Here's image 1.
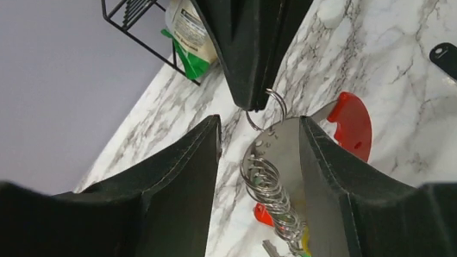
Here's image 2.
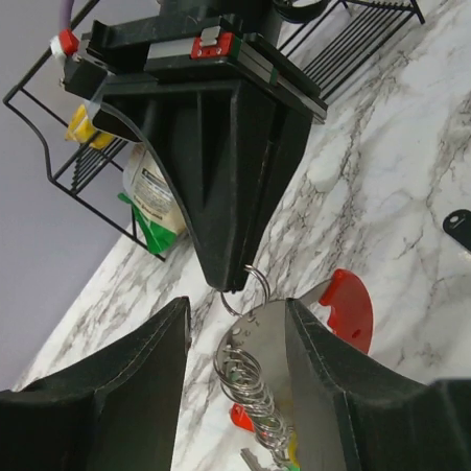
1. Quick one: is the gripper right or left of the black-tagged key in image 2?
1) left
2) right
1
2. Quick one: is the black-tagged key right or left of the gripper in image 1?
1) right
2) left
1
